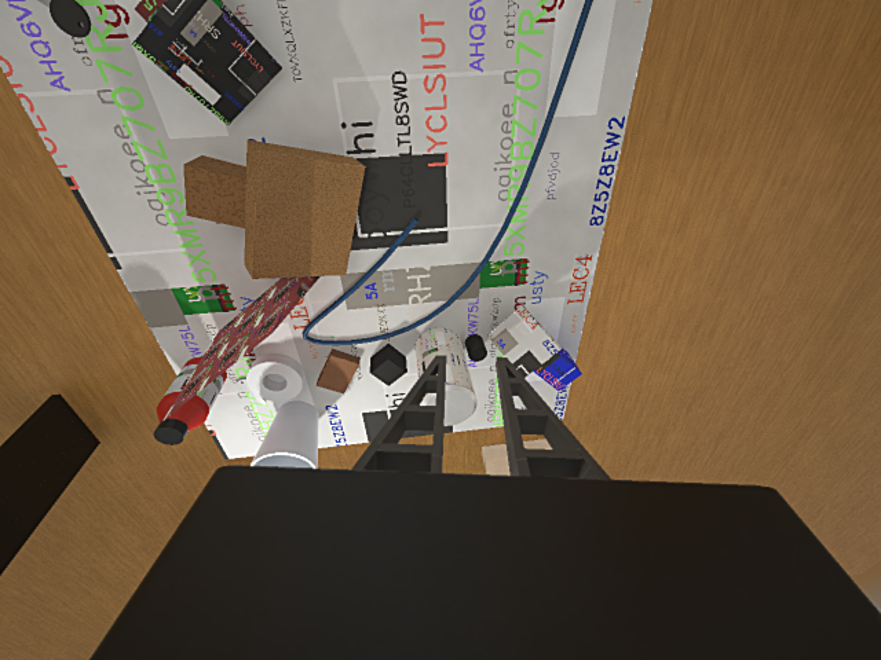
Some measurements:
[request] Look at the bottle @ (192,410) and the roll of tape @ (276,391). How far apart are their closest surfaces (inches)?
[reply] 1.2
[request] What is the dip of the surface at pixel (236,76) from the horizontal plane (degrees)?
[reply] 20
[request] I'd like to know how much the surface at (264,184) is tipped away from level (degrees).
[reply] 29
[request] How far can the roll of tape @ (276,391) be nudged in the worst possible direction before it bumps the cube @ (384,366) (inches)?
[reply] 3.7
